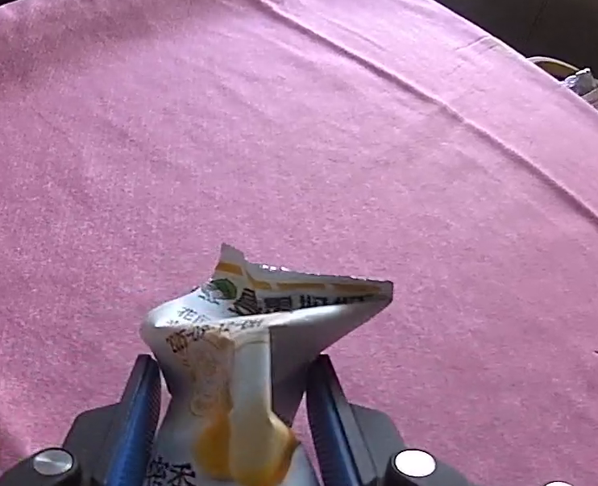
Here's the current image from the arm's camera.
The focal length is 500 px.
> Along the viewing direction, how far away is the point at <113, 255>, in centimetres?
16.5 centimetres.
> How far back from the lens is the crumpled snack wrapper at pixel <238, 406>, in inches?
3.3 inches.
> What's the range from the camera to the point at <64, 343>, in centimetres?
14.0 centimetres.
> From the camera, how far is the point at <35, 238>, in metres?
0.161 metres.
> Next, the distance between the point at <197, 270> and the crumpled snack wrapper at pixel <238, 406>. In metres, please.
0.091 metres.
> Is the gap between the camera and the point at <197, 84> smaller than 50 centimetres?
Yes.
